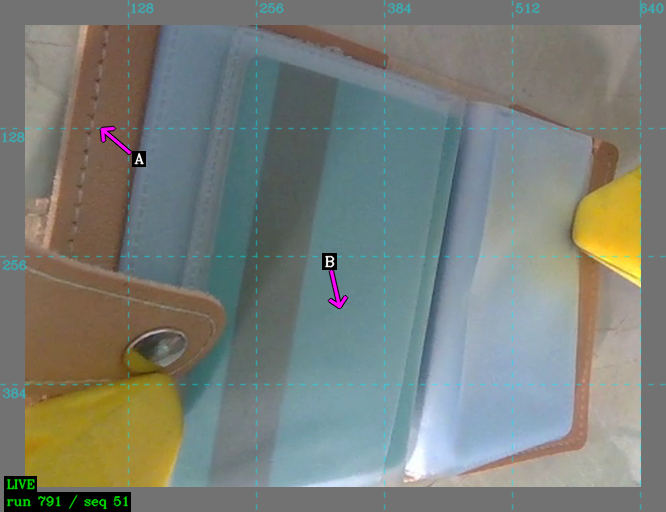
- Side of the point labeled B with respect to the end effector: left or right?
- Left.
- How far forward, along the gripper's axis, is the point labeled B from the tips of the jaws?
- 0.9 inches.
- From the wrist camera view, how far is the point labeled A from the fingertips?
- 2.8 inches.
